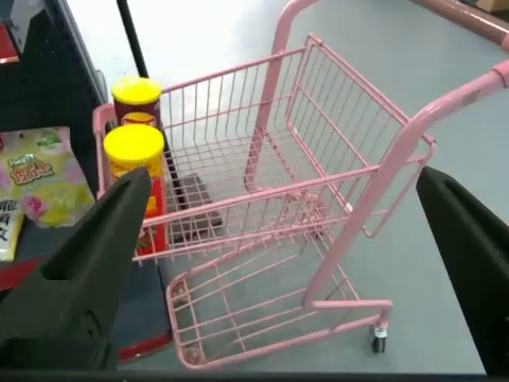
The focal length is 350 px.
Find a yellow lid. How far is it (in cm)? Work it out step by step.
Position in the image: (137, 90)
Edge pixels: (112, 91), (160, 91)
Apparent span = 160 - 112 = 48 px
True span ~ 6.6 cm
Depth = focal length * true span / apparent span = 350 * 6.6 / 48 = 48.1 cm
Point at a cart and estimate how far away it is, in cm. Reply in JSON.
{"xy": [269, 306], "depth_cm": 108.6}
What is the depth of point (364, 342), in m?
1.04
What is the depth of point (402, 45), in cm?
243.4
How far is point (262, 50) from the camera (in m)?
2.38
